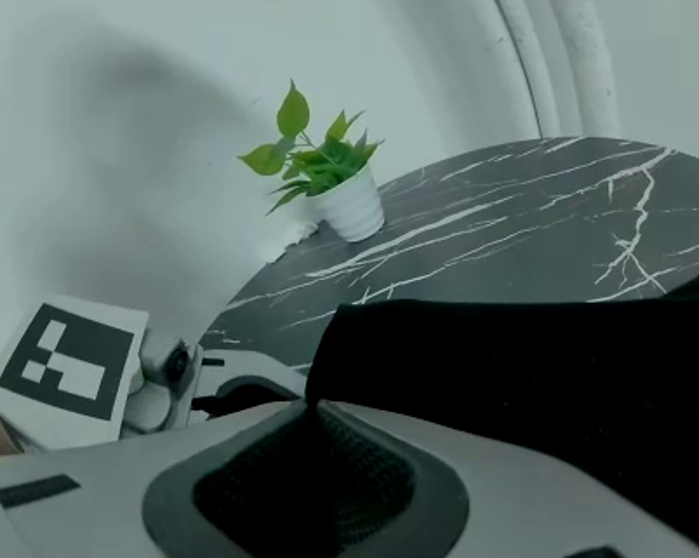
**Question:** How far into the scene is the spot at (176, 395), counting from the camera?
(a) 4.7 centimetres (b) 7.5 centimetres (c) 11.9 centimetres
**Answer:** c

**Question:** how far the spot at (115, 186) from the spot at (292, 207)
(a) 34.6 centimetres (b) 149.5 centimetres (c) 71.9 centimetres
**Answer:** a

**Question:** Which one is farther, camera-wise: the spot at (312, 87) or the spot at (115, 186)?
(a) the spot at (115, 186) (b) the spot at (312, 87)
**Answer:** b

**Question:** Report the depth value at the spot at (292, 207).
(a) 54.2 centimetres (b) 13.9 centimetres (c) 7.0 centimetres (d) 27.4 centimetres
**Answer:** a

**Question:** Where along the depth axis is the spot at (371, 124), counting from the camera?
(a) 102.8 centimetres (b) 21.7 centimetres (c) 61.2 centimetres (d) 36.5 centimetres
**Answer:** c

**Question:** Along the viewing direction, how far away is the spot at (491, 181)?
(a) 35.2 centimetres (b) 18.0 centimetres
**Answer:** a

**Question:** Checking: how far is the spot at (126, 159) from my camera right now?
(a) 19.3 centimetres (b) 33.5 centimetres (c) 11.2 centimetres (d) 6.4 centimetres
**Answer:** b

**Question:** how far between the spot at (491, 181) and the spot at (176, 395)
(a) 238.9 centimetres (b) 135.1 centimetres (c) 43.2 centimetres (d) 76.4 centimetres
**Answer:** c

